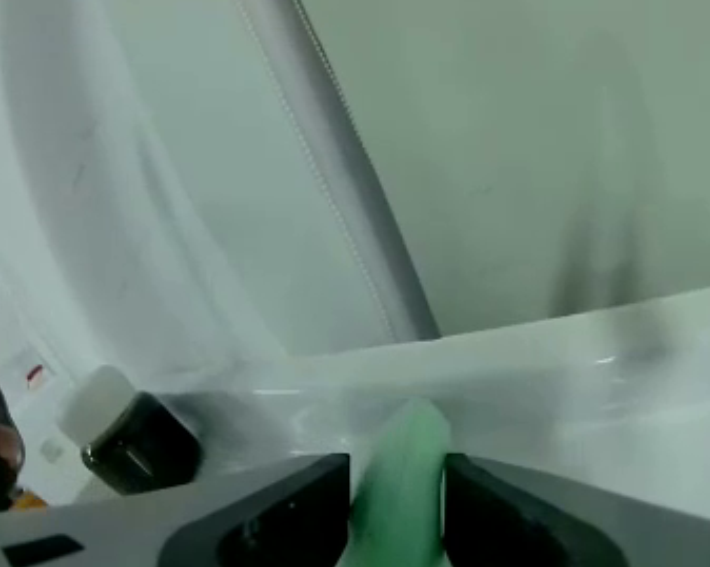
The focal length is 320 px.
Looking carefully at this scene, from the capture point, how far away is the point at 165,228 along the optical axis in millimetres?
186

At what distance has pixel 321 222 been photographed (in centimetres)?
24.9

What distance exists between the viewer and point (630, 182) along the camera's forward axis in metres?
0.176

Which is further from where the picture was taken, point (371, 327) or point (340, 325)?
point (371, 327)

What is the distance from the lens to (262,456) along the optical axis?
0.697ft

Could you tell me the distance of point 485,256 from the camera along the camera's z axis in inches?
10.15

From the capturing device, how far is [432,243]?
27.4 centimetres

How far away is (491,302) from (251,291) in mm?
207

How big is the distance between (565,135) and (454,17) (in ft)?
0.379

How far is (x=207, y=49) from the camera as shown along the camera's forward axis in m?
0.180

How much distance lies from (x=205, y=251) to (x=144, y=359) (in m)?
0.212

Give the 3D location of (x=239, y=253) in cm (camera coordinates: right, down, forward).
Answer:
(-6.8, -1.7, 18.6)

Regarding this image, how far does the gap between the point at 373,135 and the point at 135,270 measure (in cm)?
21.6

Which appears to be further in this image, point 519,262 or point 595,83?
point 519,262

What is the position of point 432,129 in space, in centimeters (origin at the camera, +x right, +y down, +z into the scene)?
(5.8, -11.9, 22.8)

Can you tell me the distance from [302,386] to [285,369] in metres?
0.022

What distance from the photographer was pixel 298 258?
225 mm

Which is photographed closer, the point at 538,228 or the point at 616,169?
the point at 616,169

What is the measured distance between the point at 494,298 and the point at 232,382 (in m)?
0.227

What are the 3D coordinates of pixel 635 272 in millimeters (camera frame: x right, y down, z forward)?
(226, -11, 202)

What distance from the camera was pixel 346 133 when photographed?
0.875ft
